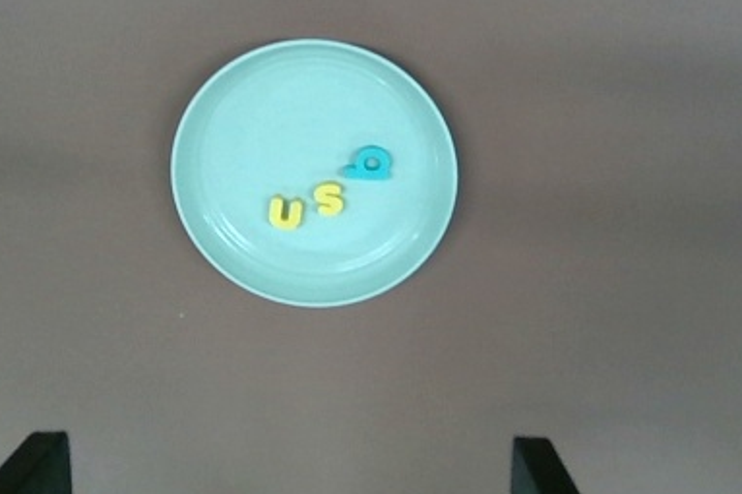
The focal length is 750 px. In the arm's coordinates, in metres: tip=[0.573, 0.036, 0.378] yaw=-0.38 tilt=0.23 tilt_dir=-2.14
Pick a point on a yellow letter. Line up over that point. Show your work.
Yellow letter: at (328, 196)
Spot straight below the gripper: (349, 85)
Offset right in the picture ≈ -0.017 m
Offset up in the picture ≈ -0.080 m
Picture right, in the arm's axes = (cos(yaw), sin(yaw)) = (cos(-0.38), sin(-0.38)) = (0.929, -0.371)
Picture up, in the arm's axes = (-sin(yaw), cos(yaw)) = (0.371, 0.929)
Move = offset right × picture right + offset up × picture up = -0.017 × (0.929, -0.371) + (-0.080) × (0.371, 0.929) = (-0.045, -0.068) m
Goal = tip + move = (0.573, 0.036) + (-0.045, -0.068) = (0.528, -0.032) m
Distance to move = √((-0.045)² + (-0.068)²) = 0.082 m
Already lined up (within 0.02 m)? 0.082 ≥ 0.02, so no
